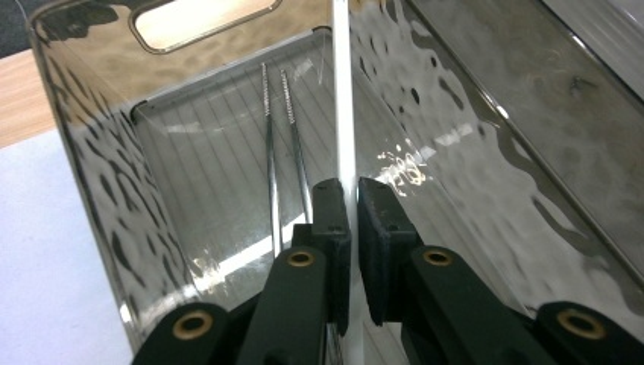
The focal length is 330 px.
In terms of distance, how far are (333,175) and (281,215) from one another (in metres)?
0.039

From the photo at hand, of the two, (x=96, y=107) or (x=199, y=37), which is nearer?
(x=96, y=107)

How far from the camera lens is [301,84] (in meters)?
0.220

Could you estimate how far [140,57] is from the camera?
7.40 inches

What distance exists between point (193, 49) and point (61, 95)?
0.088 meters

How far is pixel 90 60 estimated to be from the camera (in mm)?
171

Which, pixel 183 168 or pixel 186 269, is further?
pixel 183 168

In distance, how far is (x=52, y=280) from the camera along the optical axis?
0.583 ft

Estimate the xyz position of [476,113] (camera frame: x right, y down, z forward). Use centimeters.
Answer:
(6.7, -3.0, 14.1)

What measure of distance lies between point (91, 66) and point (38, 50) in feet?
0.131

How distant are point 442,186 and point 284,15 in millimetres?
146

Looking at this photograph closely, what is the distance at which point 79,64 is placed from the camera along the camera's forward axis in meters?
0.165

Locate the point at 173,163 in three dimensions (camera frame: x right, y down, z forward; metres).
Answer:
(-0.089, -0.011, 0.199)

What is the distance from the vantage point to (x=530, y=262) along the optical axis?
152 mm

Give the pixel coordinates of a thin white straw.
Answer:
(342, 98)

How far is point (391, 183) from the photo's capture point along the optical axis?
198 millimetres

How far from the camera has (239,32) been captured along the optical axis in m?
0.207

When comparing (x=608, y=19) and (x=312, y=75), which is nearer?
(x=312, y=75)
